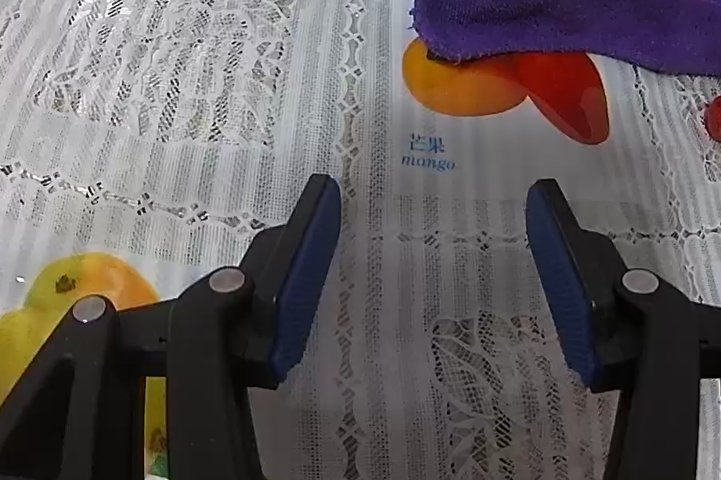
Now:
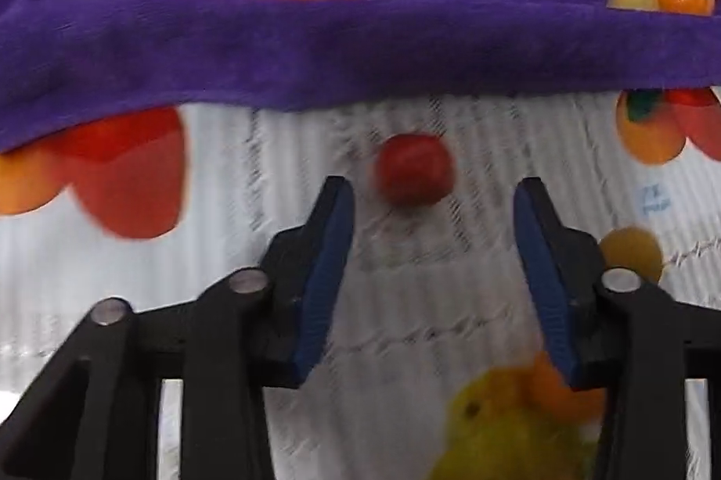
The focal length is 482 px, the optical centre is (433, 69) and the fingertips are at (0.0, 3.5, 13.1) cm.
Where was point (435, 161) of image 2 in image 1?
out of view
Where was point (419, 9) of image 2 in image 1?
out of view
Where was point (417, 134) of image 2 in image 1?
out of view
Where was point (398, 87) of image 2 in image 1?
[719, 68]
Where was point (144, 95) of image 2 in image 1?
[576, 39]
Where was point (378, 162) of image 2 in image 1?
[705, 114]
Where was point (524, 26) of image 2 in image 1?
out of view
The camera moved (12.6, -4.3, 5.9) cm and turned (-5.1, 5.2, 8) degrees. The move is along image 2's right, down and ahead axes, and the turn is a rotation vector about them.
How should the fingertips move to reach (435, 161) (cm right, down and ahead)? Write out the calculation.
Same point in image 1: out of view, so can't triangulate
Depth by eye ≈ 13.6 cm
Right of the camera = (x − centre x) × depth / focal length = (435 − 433) × 13.6 / 482 = 0.1 cm
Down from the camera = (y − centre y) × depth / focal length = (161 − 69) × 13.6 / 482 = 2.6 cm
Offset = (right, down, depth) − fingertips = (0.1, 2.6, 13.6) − (0.0, 3.5, 13.1) = (0.1, -0.9, 0.5) cm
Between the fingers? maybe
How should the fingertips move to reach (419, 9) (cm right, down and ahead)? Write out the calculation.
Same point in image 1: out of view, so can't triangulate
Depth by eye ≈ 14.2 cm
Right of the camera = (x − centre x) × depth / focal length = (419 − 433) × 14.2 / 482 = -0.4 cm
Down from the camera = (y − centre y) × depth / focal length = (9 − 69) × 14.2 / 482 = -1.8 cm
Offset = (right, down, depth) − fingertips = (-0.4, -1.8, 14.2) − (0.0, 3.5, 13.1) = (-0.4, -5.3, 1.1) cm
Between the fingers? no
